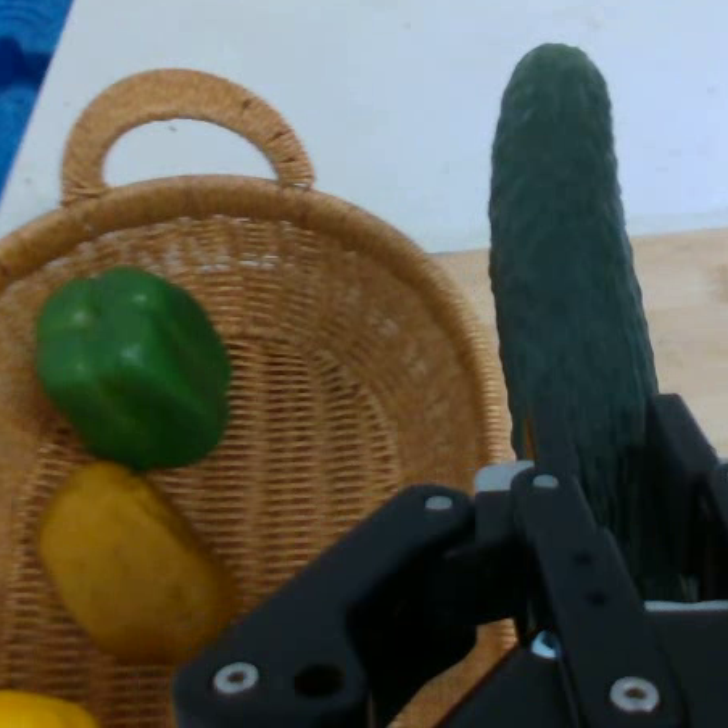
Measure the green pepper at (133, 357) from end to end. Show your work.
Actual size: about 8.6 cm
Endpoints: (133, 269), (133, 467)
Size in pixels = 467 - 269 = 198 px
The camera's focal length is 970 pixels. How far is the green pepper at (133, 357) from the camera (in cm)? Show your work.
Distance = focal length * actual size / size in pixels = 970 * 8.6 / 198 = 42.1 cm
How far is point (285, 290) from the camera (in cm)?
47.2
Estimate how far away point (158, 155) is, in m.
0.543
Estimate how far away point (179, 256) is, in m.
0.461
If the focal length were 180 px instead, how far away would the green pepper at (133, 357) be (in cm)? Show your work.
Distance = focal length * actual size / size in pixels = 180 * 8.6 / 198 = 7.8 cm
